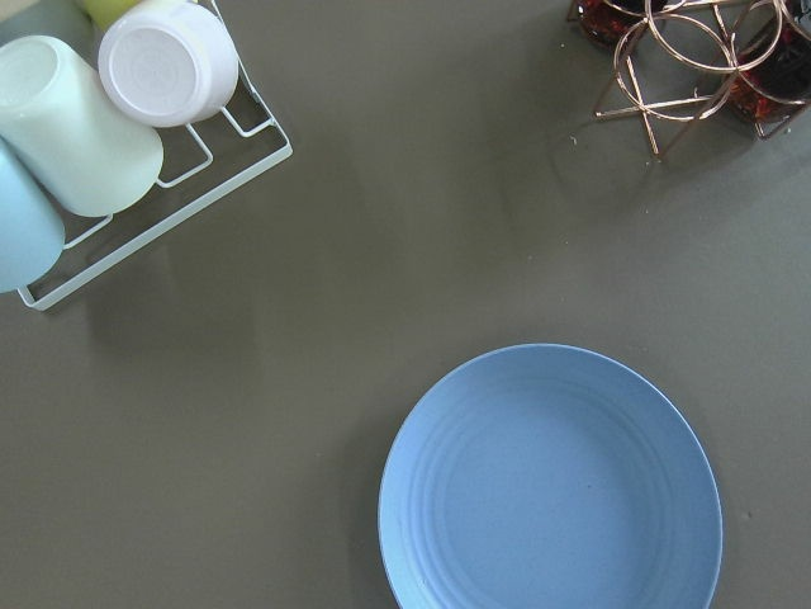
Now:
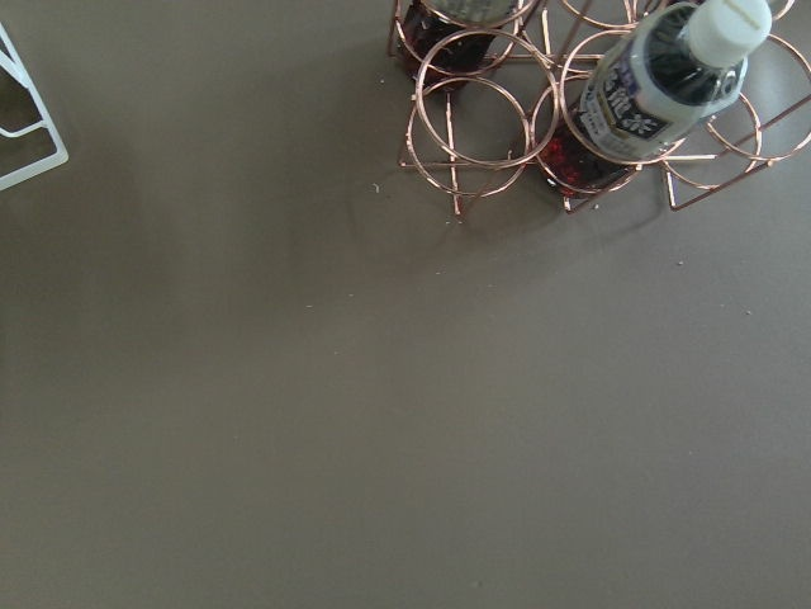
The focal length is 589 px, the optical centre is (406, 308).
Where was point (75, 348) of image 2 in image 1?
[322, 317]
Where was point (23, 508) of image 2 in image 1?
[295, 470]
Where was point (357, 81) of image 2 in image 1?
[539, 49]
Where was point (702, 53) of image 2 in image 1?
out of view
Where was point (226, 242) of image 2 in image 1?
[443, 207]
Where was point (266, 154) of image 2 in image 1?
[467, 123]
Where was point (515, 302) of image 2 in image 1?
[728, 229]
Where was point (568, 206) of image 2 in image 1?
[762, 132]
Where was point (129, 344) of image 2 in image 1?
[371, 308]
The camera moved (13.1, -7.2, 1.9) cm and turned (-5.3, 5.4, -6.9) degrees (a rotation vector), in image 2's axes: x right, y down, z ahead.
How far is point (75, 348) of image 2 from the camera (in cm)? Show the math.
In image 1: (322, 317)
Lens distortion: small
With the camera's turn undone = (322, 317) rotated by (5.3, -5.4, 6.9) degrees = (267, 248)
Disparity in x = 267 - 75 = 192 px
Pixels from centre = 267 - 406 = -139 px
Depth = (focal length * move right - pixels from centre * move ahead) / disparity = (589 * 13.1 - (-139) * 1.9) / 192 = (7715.9 - (-264.1)) / 192 = 7980 / 192 = 41.6 cm
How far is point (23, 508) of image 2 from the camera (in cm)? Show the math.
In image 1: (295, 470)
Lens distortion: small
With the camera's turn undone = (295, 470) rotated by (5.3, -5.4, 6.9) degrees = (224, 398)
Disparity in x = 224 - 23 = 201 px
Pixels from centre = 224 - 406 = -182 px
Depth = (focal length * move right - pixels from centre * move ahead) / disparity = (589 * 13.1 - (-182) * 1.9) / 201 = (7715.9 - (-345.8)) / 201 = 8061.7 / 201 = 40.1 cm
